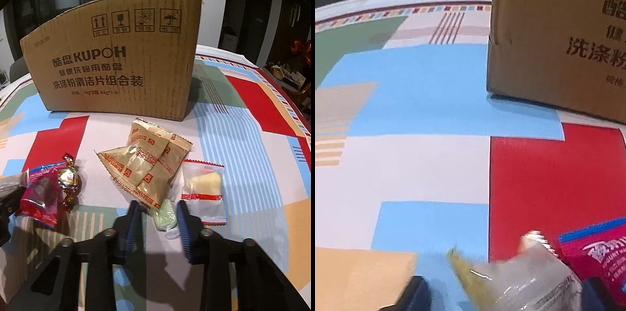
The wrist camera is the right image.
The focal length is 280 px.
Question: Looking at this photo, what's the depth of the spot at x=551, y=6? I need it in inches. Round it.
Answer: 6

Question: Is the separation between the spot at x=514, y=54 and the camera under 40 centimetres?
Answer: Yep.

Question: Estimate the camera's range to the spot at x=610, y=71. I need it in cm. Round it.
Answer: 17

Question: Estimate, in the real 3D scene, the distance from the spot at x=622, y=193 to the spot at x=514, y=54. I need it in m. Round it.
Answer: 0.12

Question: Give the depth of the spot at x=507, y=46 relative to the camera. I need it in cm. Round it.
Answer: 18

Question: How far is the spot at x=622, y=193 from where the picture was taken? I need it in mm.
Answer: 154

